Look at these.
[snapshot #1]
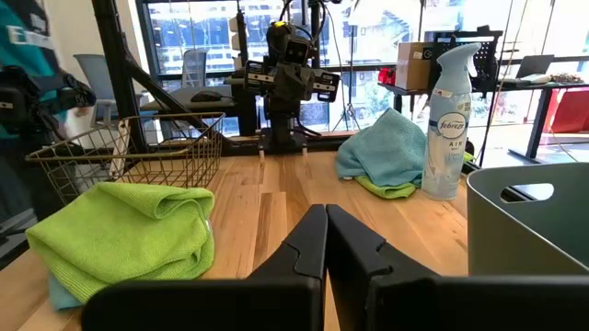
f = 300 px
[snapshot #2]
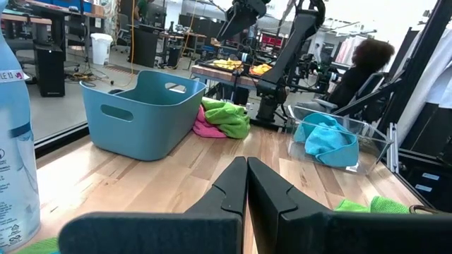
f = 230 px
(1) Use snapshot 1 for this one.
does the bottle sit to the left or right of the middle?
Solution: right
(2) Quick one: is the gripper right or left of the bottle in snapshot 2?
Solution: right
